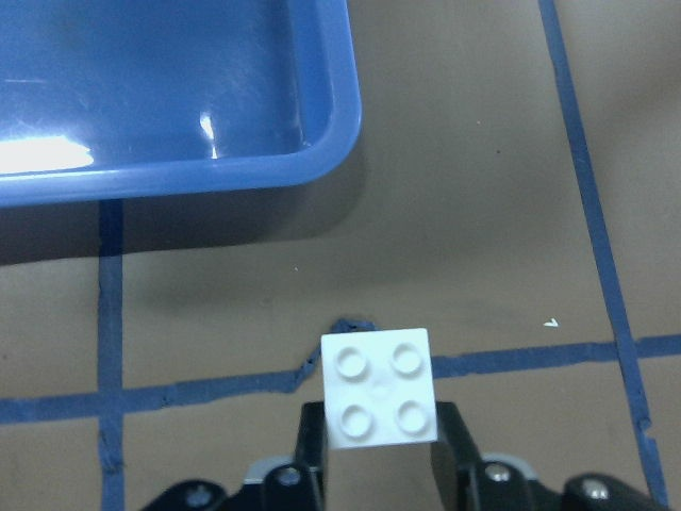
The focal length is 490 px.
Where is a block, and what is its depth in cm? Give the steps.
Pixel: (379, 396)
Opposite edges: (373, 332), (383, 444)
Span in the image = sqrt((383 - 373)^2 + (444 - 332)^2) = 112 px
Real span: about 3.2 cm
Distance from the camera = focal length * real span / span in the image = 490 * 3.2 / 112 = 14.0 cm
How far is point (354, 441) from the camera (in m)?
0.140
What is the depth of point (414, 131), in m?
0.256
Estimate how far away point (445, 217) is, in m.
0.247
